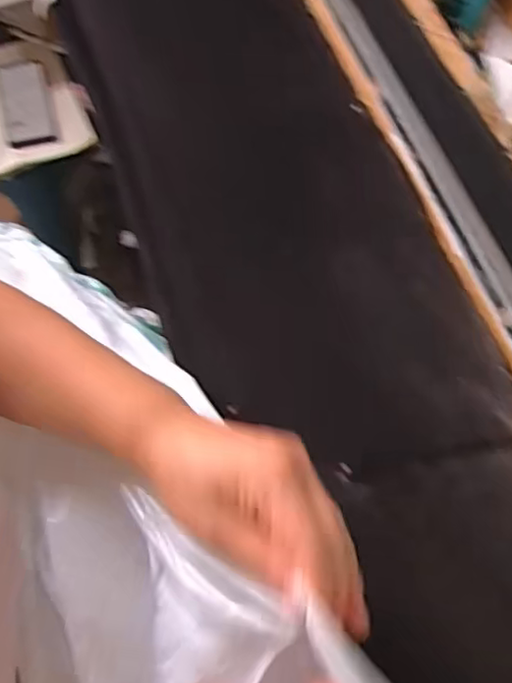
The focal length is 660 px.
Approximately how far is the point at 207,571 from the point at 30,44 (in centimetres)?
96.0

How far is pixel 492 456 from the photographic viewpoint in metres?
0.45

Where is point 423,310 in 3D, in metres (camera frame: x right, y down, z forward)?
(0.127, -0.024, 0.502)

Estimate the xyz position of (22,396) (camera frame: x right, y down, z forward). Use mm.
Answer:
(-136, 32, 384)

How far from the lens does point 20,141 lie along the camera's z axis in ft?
3.21

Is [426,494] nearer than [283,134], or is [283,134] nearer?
[426,494]

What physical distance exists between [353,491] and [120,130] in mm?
376

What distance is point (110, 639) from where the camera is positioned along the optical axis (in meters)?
0.38

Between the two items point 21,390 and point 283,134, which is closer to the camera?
point 21,390

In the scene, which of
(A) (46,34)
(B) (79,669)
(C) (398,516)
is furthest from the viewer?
(A) (46,34)

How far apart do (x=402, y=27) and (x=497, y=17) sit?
0.540ft

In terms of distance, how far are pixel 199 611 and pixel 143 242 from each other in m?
0.33

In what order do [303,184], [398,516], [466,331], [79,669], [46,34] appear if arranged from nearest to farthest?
[79,669]
[398,516]
[466,331]
[303,184]
[46,34]

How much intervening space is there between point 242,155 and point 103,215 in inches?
29.43

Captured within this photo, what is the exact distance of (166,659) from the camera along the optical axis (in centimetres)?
36.2

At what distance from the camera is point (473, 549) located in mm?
423

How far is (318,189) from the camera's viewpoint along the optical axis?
55.5cm

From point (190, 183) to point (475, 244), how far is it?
0.796 feet

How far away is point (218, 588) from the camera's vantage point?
1.119 feet

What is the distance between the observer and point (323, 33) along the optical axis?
0.62 metres

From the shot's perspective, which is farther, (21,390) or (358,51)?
(358,51)

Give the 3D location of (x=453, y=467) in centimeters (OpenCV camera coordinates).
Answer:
(13.5, 8.6, 44.9)

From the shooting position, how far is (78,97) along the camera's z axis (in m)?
1.00
